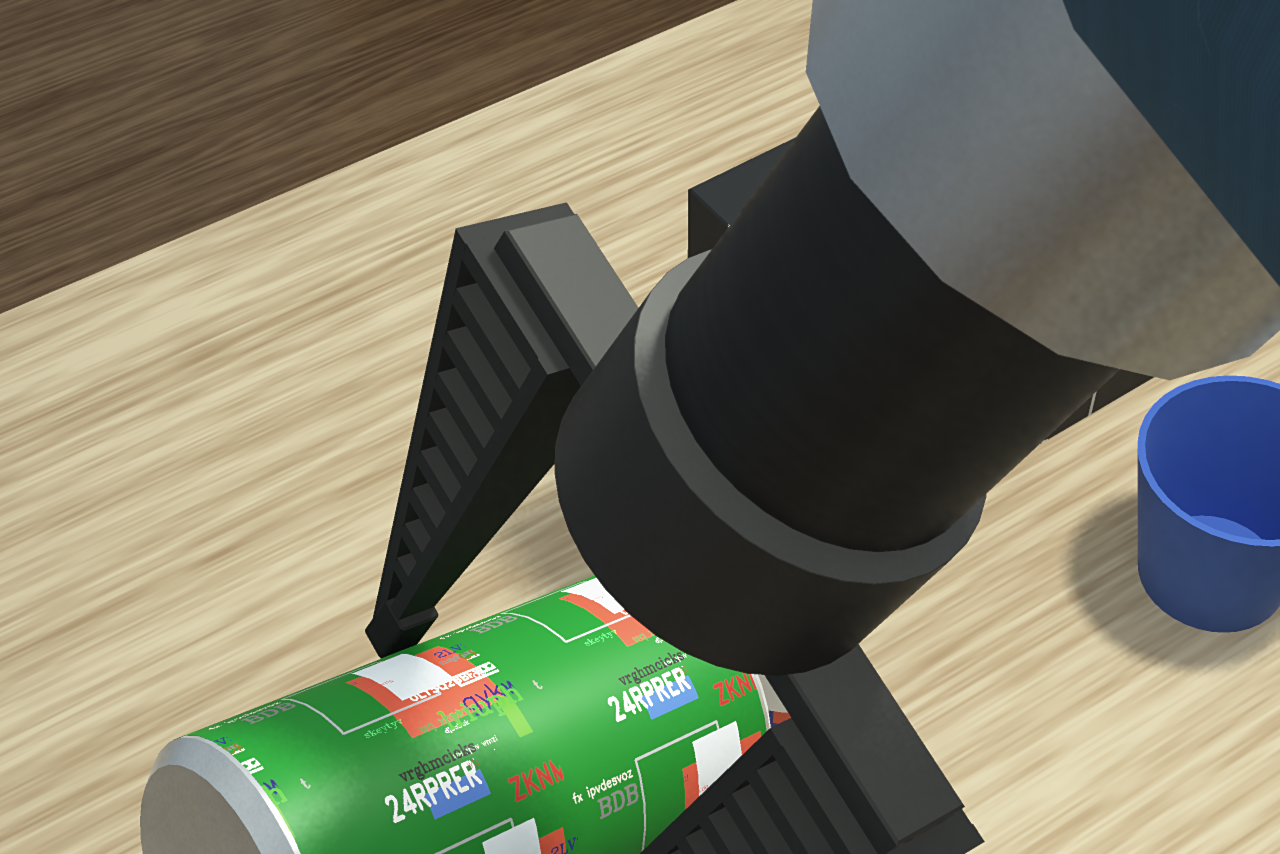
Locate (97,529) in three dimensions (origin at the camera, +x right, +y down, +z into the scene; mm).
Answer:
(-236, 45, 861)

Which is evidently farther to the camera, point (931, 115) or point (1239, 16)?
point (931, 115)

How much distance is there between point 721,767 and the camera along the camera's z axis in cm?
42.0

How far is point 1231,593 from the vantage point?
785mm

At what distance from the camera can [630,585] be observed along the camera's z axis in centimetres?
30.7

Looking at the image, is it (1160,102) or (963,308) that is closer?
(1160,102)

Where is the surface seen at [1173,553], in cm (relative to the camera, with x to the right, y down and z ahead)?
(21.1, 5.0, 78.3)

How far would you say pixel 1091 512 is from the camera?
0.858 m

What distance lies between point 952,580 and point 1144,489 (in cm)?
9.6

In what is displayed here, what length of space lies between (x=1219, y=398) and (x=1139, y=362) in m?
0.595

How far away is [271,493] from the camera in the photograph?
2.862 ft

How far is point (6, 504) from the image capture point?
0.871 meters

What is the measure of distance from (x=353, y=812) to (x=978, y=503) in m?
0.133

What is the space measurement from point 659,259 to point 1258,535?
1.011ft

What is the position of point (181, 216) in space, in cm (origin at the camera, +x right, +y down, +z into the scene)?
(-54.0, -24.8, 233.5)

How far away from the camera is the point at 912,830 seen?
311 millimetres

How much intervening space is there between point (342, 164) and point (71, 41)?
0.445 meters

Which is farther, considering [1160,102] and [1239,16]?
[1160,102]

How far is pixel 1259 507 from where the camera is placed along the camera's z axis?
836 mm

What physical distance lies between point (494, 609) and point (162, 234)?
5.233 ft

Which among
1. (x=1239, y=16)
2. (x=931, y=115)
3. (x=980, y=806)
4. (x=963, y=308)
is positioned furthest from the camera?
(x=980, y=806)

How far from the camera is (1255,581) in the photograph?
0.775m

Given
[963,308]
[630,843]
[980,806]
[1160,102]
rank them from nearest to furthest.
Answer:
[1160,102] < [963,308] < [630,843] < [980,806]
